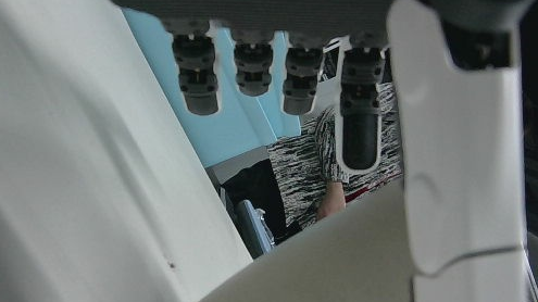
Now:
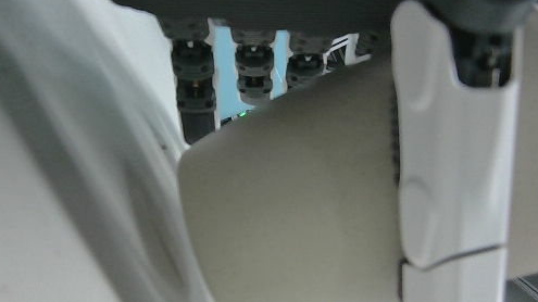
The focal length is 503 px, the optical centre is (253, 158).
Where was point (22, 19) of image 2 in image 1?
[61, 234]
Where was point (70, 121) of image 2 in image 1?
out of view
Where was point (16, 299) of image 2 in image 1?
out of view
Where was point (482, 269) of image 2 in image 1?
moved
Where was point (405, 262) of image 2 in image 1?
on the gripper
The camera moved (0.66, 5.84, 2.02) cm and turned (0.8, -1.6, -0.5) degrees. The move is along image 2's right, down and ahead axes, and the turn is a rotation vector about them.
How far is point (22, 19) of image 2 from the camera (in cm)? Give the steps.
In image 1: (61, 234)
Lens distortion: small
Corrected for the turn = (61, 234) rotated by (-0.8, 1.6, 0.5) degrees = (76, 239)
Parallax in y = 239 - 19 = 220 px
Pixels from centre = 239 - 158 = 81 px
Depth = (focal length · move down - pixels from centre · move ahead) / parallax = (503 · 5.84 - 81 · 2.02) / 220 = (2937.52 - 163.62) / 220 = 2773.9 / 220 = 12.6 cm
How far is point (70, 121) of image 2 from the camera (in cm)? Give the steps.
In image 1: out of view, so can't triangulate
Depth by eye ≈ 12.5 cm
